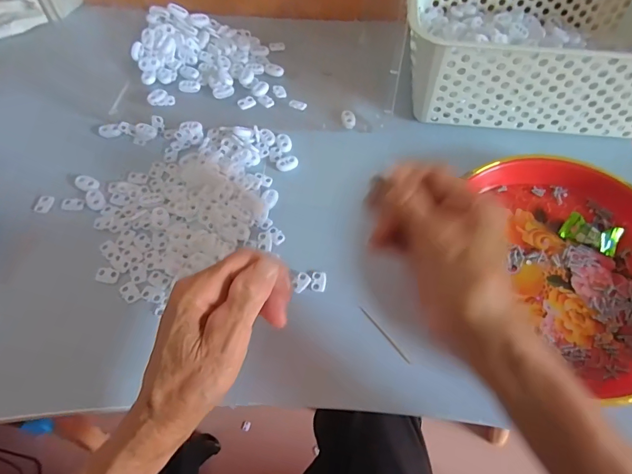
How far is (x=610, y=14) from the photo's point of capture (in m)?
0.462

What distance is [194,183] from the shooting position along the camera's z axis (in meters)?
0.396

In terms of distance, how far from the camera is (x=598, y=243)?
33.9 cm

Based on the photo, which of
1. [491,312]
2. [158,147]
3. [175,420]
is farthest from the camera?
[158,147]

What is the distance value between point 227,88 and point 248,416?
78.5 centimetres

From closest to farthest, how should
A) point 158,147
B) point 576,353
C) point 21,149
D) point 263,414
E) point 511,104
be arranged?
point 576,353 → point 511,104 → point 158,147 → point 21,149 → point 263,414

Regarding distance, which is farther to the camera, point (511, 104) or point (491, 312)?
point (511, 104)

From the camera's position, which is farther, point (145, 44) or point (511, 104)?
point (145, 44)

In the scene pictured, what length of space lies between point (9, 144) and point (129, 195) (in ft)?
0.597

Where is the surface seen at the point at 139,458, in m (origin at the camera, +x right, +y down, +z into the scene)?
(-0.097, 0.123, 0.235)

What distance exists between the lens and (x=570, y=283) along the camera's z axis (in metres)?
0.335

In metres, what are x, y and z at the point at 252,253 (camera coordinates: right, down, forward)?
(-0.040, 0.011, 0.262)

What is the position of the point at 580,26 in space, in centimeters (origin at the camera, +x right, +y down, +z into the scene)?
(33.3, -26.5, 47.8)

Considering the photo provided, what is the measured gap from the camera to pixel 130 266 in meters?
0.365

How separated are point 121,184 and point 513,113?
392mm

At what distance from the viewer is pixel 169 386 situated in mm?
232

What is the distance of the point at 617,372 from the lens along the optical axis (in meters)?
0.298

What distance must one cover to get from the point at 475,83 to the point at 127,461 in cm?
39.4

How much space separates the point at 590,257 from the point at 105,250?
43.0cm

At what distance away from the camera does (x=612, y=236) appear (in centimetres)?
34.3

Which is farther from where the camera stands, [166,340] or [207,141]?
[207,141]

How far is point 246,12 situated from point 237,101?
162 millimetres

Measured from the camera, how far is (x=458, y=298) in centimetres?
21.7
